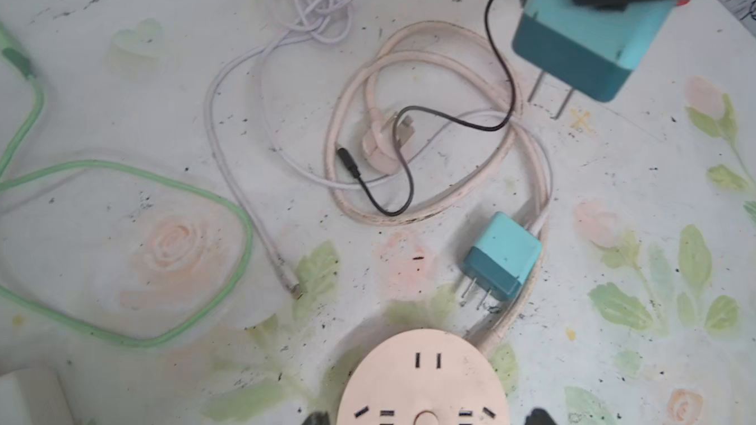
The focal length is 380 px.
the plug located at (501, 258) width, estimated	4 centimeters
